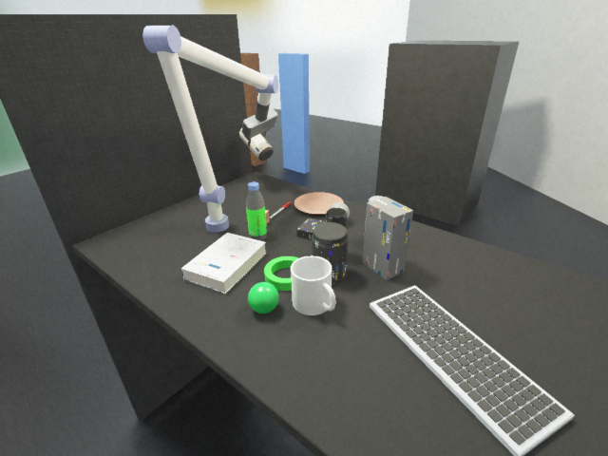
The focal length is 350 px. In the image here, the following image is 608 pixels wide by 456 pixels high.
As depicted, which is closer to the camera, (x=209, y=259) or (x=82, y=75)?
(x=209, y=259)

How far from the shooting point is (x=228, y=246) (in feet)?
3.116

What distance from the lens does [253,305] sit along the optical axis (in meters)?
0.747

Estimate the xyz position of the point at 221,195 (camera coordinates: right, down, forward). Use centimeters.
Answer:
(-24.3, -9.7, 104.8)

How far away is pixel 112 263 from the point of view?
3.123ft

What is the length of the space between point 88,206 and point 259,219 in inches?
20.96

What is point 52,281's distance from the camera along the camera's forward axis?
234.1 cm

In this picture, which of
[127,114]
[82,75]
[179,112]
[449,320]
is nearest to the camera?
[449,320]

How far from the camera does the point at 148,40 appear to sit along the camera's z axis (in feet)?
2.439

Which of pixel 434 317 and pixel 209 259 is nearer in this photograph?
pixel 434 317

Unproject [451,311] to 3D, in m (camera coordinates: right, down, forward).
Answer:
(0.322, 0.181, 0.773)

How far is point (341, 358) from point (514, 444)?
0.949 feet

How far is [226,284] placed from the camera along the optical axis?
83.6cm

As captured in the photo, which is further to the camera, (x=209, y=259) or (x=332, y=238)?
(x=209, y=259)

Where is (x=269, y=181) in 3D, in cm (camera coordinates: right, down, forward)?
(-13.9, -18.5, 142.2)

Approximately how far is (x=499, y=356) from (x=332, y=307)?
31.8cm

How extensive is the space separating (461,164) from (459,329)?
223.2 cm

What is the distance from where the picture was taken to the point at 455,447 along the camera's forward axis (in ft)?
1.725

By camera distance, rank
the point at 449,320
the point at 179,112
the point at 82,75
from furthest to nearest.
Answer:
the point at 82,75, the point at 179,112, the point at 449,320

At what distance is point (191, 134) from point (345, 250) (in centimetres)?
48.3

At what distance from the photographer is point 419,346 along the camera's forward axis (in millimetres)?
670

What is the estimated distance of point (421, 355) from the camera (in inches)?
25.85

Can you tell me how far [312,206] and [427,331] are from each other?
2.033 ft
